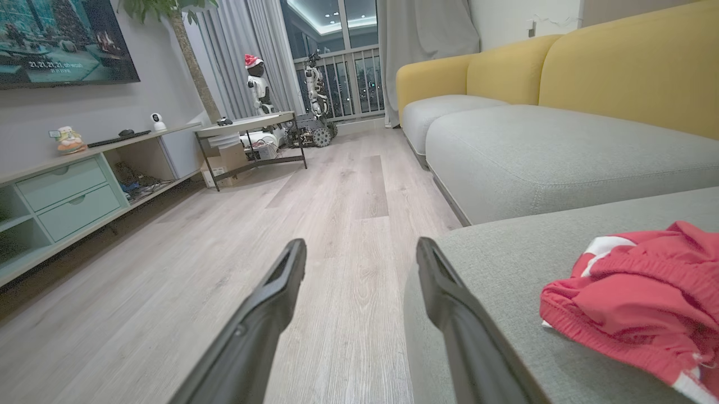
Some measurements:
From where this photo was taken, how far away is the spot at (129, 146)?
189.0 cm
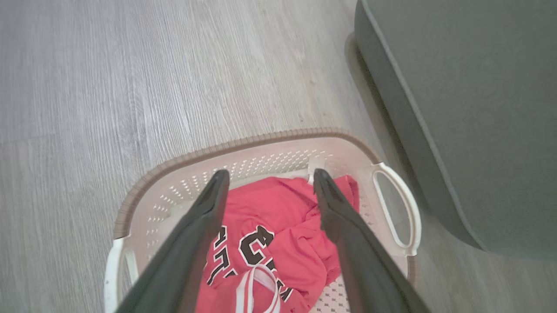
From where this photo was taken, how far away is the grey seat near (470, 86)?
28.3 cm
